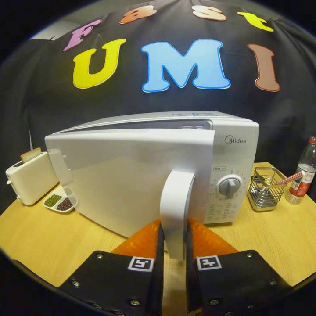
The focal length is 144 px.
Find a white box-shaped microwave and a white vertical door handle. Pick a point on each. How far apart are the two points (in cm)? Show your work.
White box-shaped microwave: at (232, 131), depth ~ 17.8 cm
White vertical door handle: at (176, 206), depth ~ 10.5 cm
Offset in the image plane ~ 11.4 cm
Depth offset = 17.8 - 10.5 = 7.3 cm
Straight-line distance = sqrt(offset in the image plane**2 + depth offset**2) = sqrt(11.4**2 + 7.3**2) = 13.5 cm
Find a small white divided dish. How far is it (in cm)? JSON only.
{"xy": [57, 199], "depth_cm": 34.8}
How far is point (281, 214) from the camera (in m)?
0.275
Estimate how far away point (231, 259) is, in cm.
6.3
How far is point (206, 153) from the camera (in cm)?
10.7
